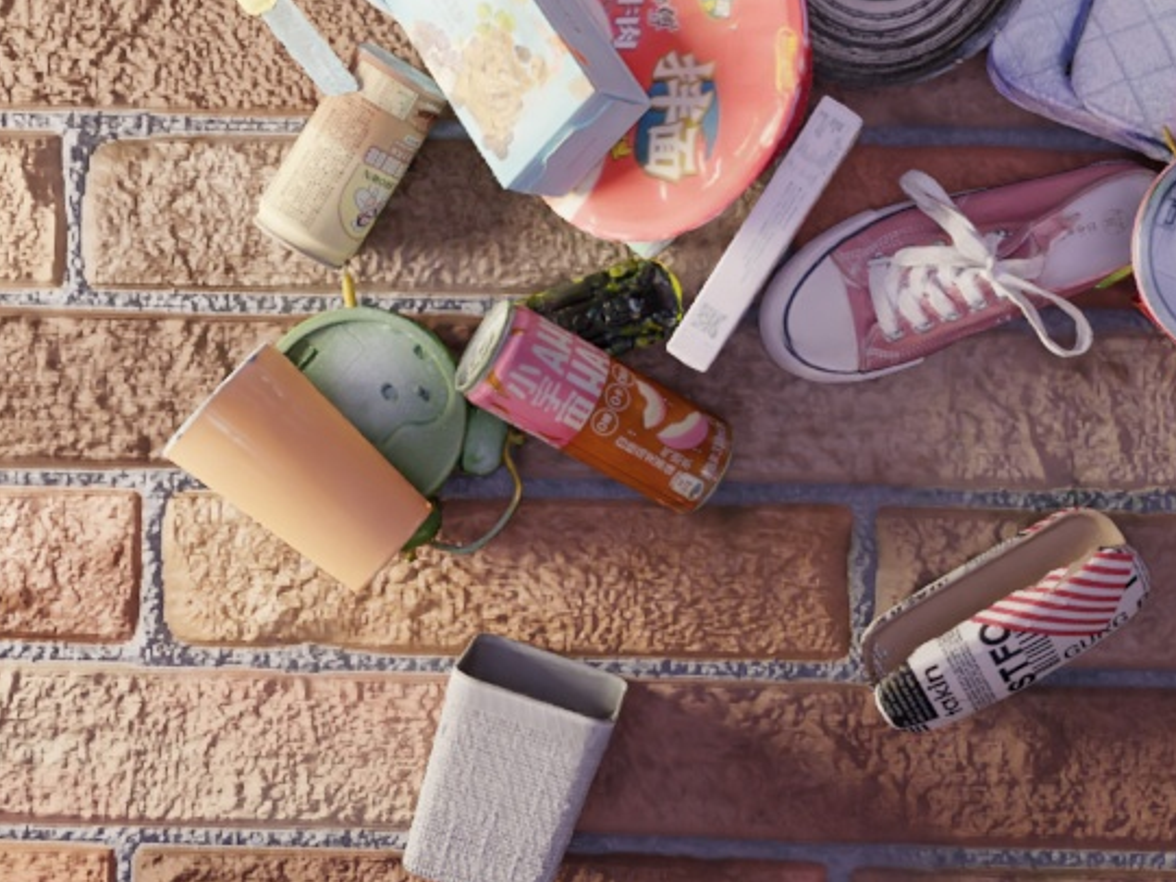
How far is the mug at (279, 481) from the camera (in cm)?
102.9
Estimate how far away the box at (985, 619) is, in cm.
109.5
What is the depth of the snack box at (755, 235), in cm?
107.3
